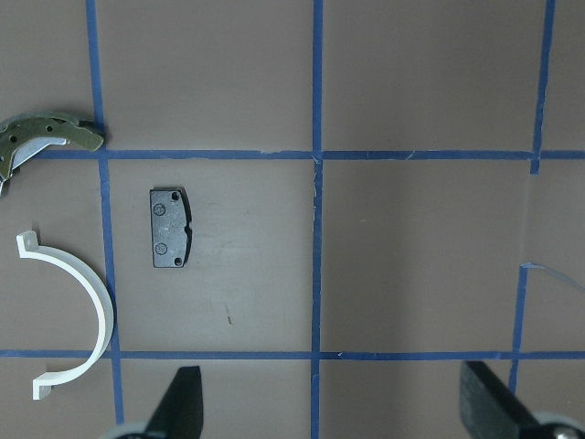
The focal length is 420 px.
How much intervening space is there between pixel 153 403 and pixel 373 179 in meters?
0.382

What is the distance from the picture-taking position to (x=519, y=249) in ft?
1.597

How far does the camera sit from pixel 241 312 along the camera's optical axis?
19.72 inches

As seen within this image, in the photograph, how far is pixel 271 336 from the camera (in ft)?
1.659

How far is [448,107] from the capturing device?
46.1cm

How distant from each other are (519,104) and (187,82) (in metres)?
0.361

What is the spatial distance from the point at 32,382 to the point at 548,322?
2.066 feet

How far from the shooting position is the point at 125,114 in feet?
1.519

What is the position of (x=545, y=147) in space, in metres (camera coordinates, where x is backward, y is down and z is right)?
(-0.467, -0.079, 0.275)

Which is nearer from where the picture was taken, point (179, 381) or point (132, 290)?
point (179, 381)

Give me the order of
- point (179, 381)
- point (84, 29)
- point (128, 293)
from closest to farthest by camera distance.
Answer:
point (179, 381) → point (84, 29) → point (128, 293)

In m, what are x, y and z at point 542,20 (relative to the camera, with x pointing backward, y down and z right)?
(-0.445, -0.210, 0.260)

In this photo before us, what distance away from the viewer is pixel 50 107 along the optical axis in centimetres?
46.2

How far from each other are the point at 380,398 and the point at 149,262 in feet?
1.062

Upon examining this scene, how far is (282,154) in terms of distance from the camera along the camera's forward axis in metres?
0.470

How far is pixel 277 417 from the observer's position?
1.718 ft

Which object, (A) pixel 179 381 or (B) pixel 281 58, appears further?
(B) pixel 281 58

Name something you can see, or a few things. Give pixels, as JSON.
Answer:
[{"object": "half-ring", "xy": [89, 288]}]
